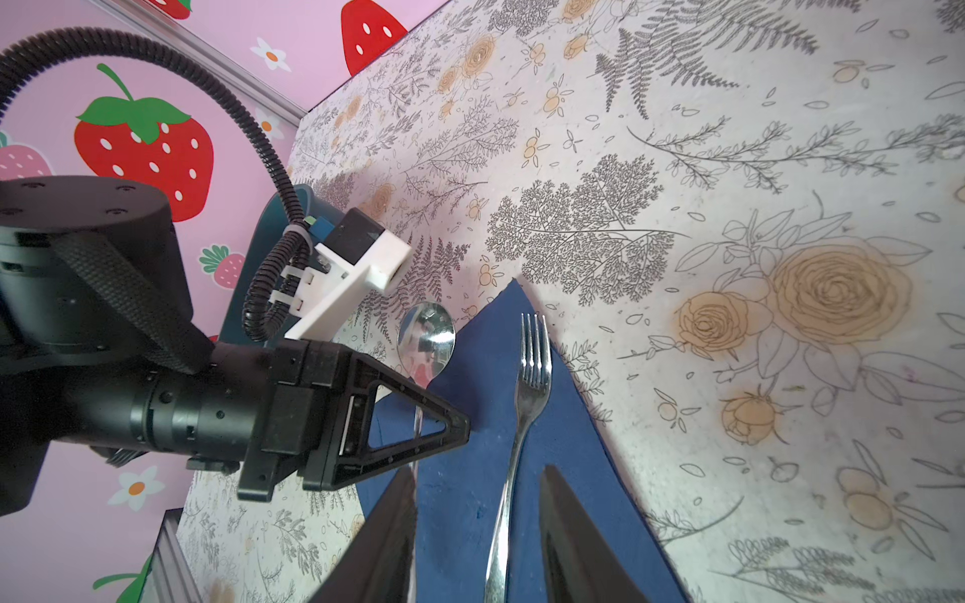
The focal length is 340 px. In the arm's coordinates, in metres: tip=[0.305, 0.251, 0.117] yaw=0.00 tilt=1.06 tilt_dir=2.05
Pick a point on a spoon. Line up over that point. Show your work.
Spoon: pixel (427, 365)
Spot straight below the gripper: (602, 472)
Error right in the image ≈ -0.089 m
Error up in the image ≈ 0.057 m
Image right, in the arm's axes = (cos(yaw), sin(yaw)) = (cos(0.00), sin(0.00)) = (1.000, 0.000)
Image up, in the arm's axes = (-sin(yaw), cos(yaw)) = (0.000, 1.000)
Move = error right · image right + error up · image up = -0.089 · (1.000, 0.000) + 0.057 · (0.000, 1.000) = (-0.089, 0.057) m
New position = tip + move = (0.305, 0.251) + (-0.089, 0.057) = (0.216, 0.308) m
Length of the move = √((-0.089)² + 0.057²) = 0.106 m
Lined up to begin with (within 0.02 m)? 0.106 ≥ 0.02, so no
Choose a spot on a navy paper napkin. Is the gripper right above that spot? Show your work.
Navy paper napkin: pixel (464, 476)
Spot straight below the gripper: (602, 472)
Error right in the image ≈ -0.090 m
Error up in the image ≈ -0.003 m
Image right, in the arm's axes = (cos(yaw), sin(yaw)) = (cos(0.00), sin(0.00)) = (1.000, 0.000)
Image up, in the arm's axes = (-sin(yaw), cos(yaw)) = (0.000, 1.000)
Move = error right · image right + error up · image up = -0.090 · (1.000, 0.000) + (-0.003) · (0.000, 1.000) = (-0.090, -0.003) m
New position = tip + move = (0.305, 0.251) + (-0.090, -0.003) = (0.215, 0.248) m
Length of the move = √((-0.090)² + (-0.003)²) = 0.090 m
Lined up (within 0.02 m)? 0.090 ≥ 0.02, so no
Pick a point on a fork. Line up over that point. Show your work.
Fork: pixel (534, 380)
Spot straight below the gripper: (602, 472)
Error right in the image ≈ -0.033 m
Error up in the image ≈ 0.046 m
Image right, in the arm's axes = (cos(yaw), sin(yaw)) = (cos(0.00), sin(0.00)) = (1.000, 0.000)
Image up, in the arm's axes = (-sin(yaw), cos(yaw)) = (0.000, 1.000)
Move = error right · image right + error up · image up = -0.033 · (1.000, 0.000) + 0.046 · (0.000, 1.000) = (-0.033, 0.046) m
New position = tip + move = (0.305, 0.251) + (-0.033, 0.046) = (0.272, 0.297) m
Length of the move = √((-0.033)² + 0.046²) = 0.057 m
Lined up to begin with (within 0.02 m)? 0.057 ≥ 0.02, so no
